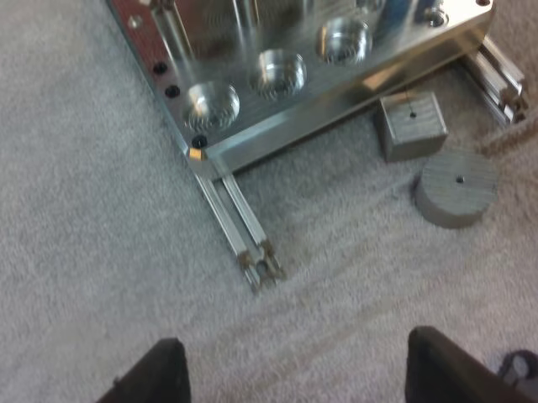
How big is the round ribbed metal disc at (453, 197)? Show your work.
Physical size ≈ 5.4 cm
Opposite edges: (444, 226), (470, 152)
Size in the image = √((470 - 444)² + (226 - 152)²) = 78 px
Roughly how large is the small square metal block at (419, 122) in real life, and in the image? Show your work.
Physical size ≈ 4.6 cm
Opposite edges: (378, 132), (442, 117)
Size in the image = √((442 - 378)² + (132 - 117)²) = 66 px
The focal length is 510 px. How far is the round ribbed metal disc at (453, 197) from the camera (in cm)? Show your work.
Depth = focal length × physical size / size in the image = 510 × 5.4 / 78 = 35.3 cm
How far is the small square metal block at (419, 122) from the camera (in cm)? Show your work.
Depth = focal length × physical size / size in the image = 510 × 4.6 / 66 = 35.5 cm
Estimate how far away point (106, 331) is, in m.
0.35
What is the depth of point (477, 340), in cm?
33.3
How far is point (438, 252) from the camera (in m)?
0.36
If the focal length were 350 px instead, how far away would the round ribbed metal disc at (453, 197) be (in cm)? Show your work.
Depth = focal length × physical size / size in the image = 350 × 5.4 / 78 = 24.2 cm
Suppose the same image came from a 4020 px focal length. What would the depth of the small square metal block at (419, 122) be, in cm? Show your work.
Depth = focal length × physical size / size in the image = 4020 × 4.6 / 66 = 280.2 cm
